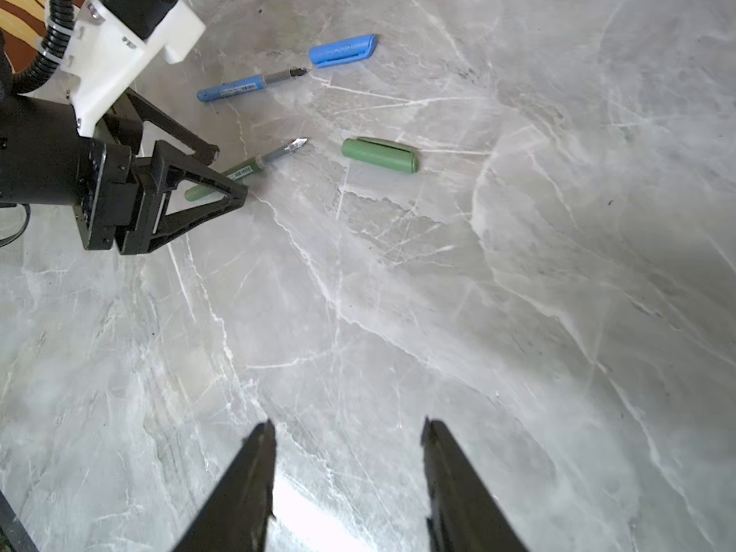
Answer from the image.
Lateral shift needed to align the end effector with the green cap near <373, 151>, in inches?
Right 0.8 in

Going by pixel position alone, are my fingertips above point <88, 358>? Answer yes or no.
No

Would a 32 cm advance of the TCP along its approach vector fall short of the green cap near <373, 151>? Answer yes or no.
No

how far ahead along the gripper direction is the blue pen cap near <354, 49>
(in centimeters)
27.5 cm

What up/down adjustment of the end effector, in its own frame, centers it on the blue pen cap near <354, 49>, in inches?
Up 2.7 in

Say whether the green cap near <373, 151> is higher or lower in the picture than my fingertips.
Higher

